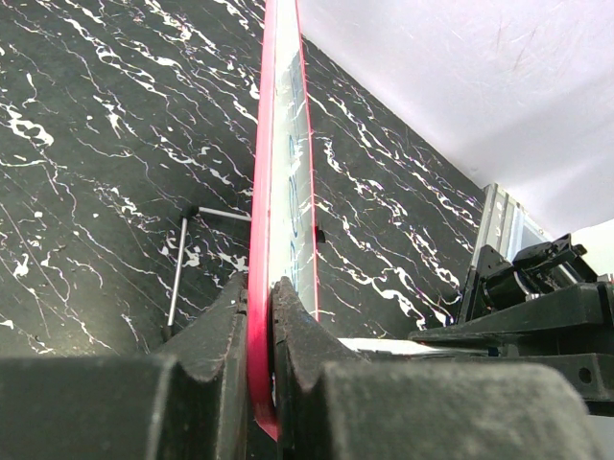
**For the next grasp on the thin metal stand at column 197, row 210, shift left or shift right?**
Left.

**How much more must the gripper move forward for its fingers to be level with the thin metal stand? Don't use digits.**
Twenty-three centimetres.

